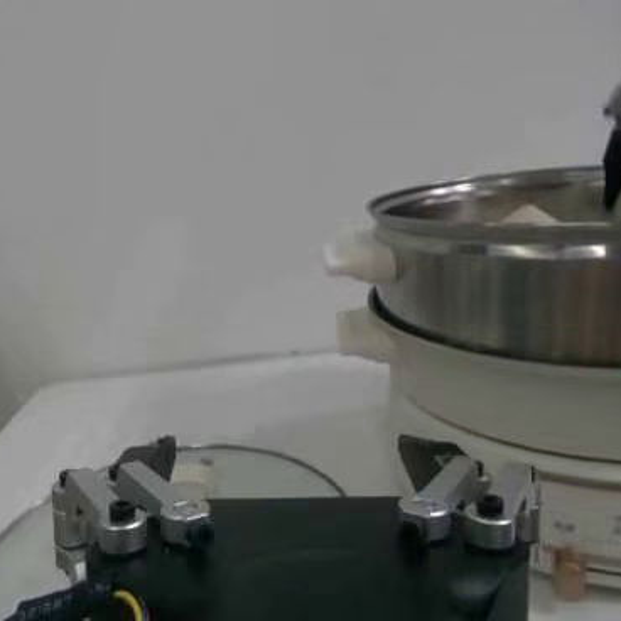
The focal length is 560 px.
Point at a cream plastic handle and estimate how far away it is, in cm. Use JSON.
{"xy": [358, 257], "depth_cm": 37.3}
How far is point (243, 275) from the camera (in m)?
0.706
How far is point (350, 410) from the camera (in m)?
0.576
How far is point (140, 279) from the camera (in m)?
0.709
